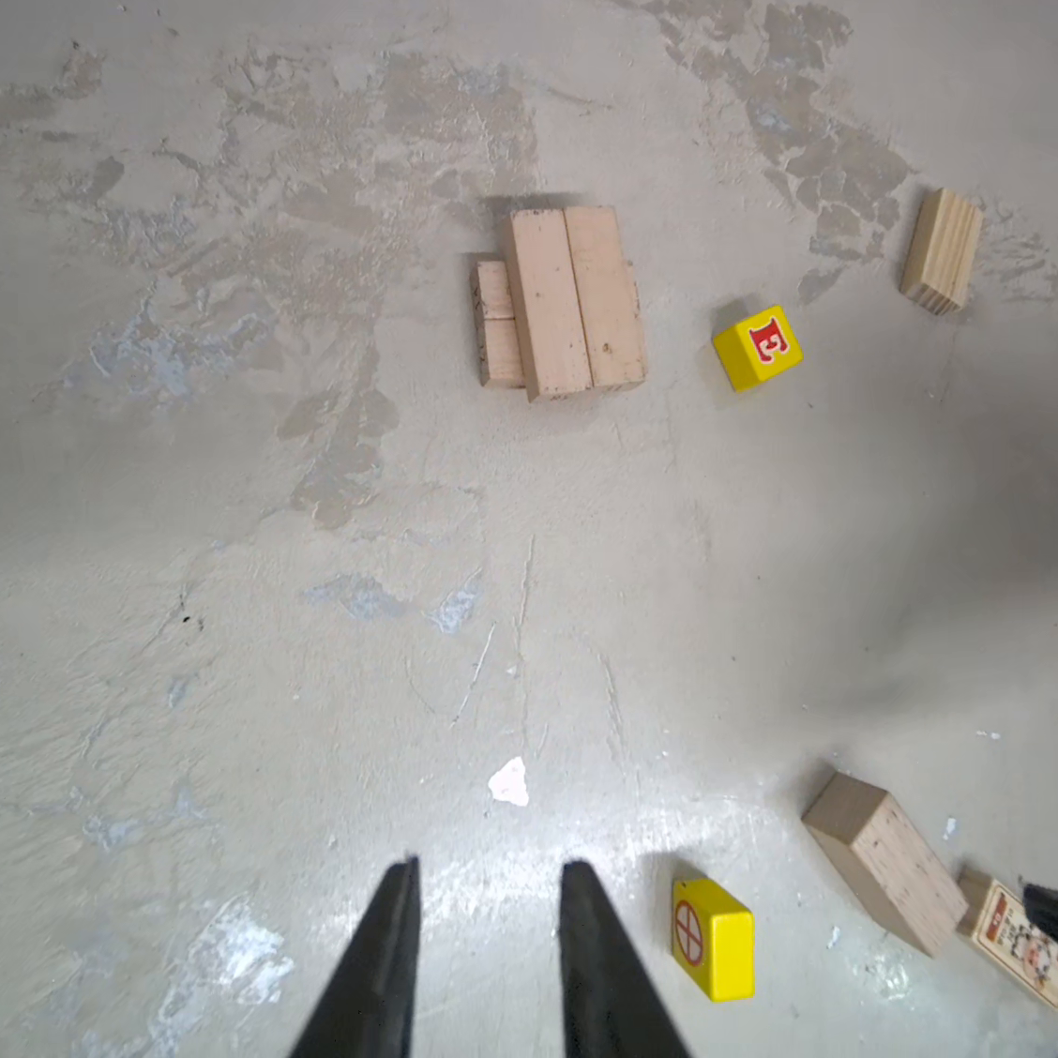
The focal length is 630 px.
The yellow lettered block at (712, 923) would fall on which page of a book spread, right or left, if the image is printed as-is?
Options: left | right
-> right
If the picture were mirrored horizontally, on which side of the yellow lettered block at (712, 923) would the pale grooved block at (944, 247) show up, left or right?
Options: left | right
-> left
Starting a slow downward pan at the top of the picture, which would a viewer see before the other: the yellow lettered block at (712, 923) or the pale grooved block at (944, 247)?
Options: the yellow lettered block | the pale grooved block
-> the pale grooved block
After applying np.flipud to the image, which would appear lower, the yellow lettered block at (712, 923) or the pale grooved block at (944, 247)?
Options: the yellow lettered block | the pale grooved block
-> the pale grooved block
